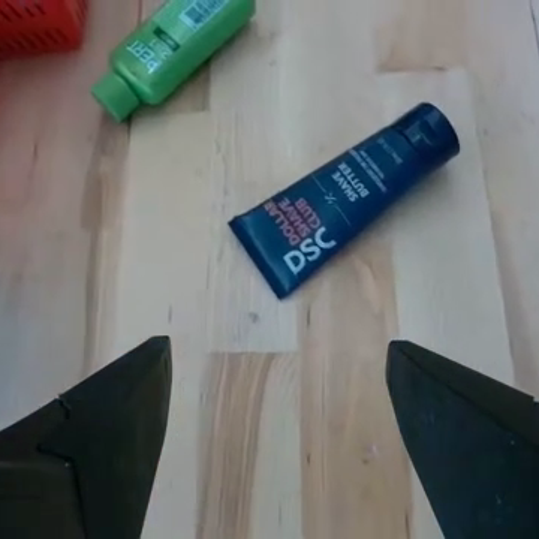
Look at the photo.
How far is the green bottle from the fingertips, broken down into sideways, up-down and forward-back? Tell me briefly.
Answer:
Go 1.7 inches left, 3.0 inches up and 6.8 inches forward.
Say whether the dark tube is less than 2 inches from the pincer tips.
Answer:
no
